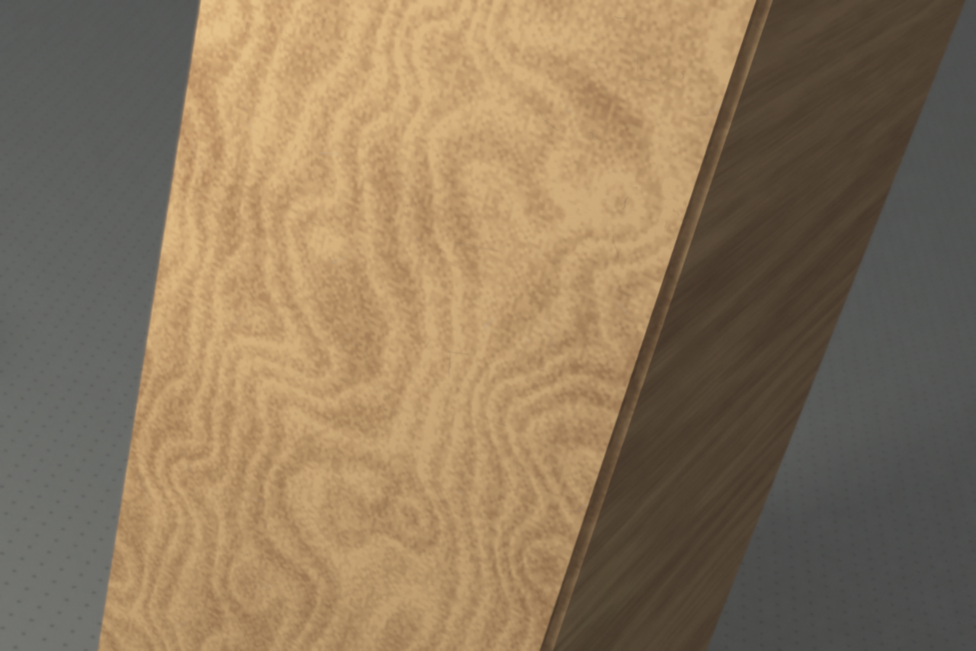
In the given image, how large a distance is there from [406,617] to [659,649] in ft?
0.657

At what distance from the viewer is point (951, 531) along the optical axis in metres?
1.246

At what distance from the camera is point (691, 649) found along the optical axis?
83.4 centimetres

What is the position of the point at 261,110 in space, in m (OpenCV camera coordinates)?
(-0.076, -0.072, 0.545)

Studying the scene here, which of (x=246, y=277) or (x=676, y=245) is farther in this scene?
(x=246, y=277)

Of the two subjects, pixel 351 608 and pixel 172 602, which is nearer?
pixel 351 608

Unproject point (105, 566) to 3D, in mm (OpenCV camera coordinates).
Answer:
(-230, 145, 985)

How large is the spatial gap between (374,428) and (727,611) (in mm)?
584

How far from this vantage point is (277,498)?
601 mm

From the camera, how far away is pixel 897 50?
0.622m

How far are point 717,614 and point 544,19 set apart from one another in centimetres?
45.9

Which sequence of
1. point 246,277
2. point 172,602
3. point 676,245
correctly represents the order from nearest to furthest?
1. point 676,245
2. point 246,277
3. point 172,602

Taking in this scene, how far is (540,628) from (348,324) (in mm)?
123

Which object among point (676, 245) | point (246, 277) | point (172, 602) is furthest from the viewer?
point (172, 602)

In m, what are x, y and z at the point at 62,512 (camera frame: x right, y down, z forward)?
(-0.264, 0.116, 1.018)

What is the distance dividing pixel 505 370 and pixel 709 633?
37.8 centimetres

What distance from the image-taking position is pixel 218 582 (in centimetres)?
63.2

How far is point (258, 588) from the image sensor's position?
62.2 centimetres

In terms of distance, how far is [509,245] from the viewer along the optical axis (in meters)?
0.514

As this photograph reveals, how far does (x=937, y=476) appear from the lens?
131.2 centimetres

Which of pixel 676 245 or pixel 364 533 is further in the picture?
pixel 364 533

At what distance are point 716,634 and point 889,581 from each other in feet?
0.562

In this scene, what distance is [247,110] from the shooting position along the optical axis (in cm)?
54.8
